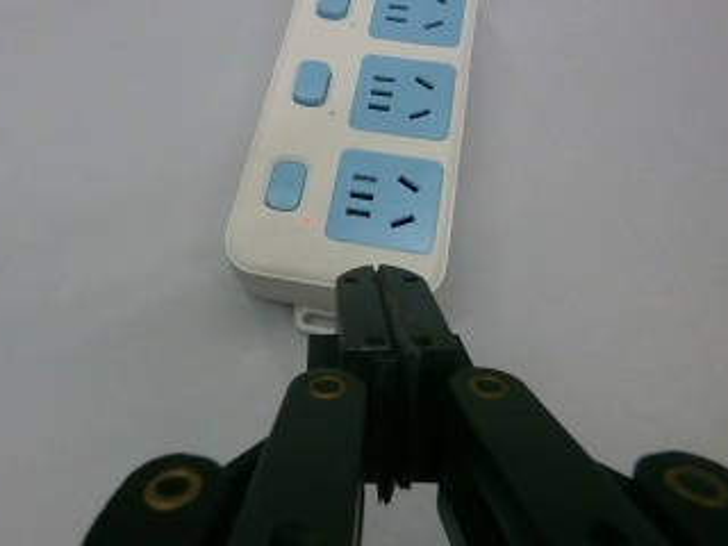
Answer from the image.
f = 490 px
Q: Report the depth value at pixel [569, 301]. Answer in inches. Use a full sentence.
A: Pixel [569, 301] appears at a camera distance of 7.1 in.
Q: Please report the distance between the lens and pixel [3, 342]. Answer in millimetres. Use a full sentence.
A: Relative to the camera, pixel [3, 342] sits at a depth of 168 mm.
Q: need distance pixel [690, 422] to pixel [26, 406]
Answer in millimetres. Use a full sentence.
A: Pixel [26, 406] lies at a distance from pixel [690, 422] of about 222 mm.
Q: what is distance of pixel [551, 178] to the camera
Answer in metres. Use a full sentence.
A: The distance from the camera to pixel [551, 178] is 0.199 m.
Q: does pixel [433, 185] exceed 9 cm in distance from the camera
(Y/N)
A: Y
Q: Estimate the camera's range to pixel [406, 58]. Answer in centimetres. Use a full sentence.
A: Relative to the camera, pixel [406, 58] sits at a depth of 18.1 cm.
